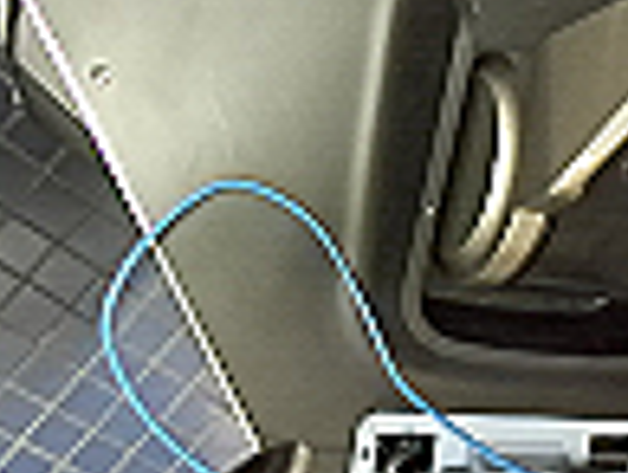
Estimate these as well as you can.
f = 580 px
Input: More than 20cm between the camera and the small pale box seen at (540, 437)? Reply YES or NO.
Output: YES.
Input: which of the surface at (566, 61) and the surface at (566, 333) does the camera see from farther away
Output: The surface at (566, 333).
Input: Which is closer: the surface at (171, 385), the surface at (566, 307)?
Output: The surface at (566, 307).
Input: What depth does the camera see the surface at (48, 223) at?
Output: 63.7cm.
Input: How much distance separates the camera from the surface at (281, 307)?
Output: 34.1cm.
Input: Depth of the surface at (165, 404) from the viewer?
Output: 69.9cm.
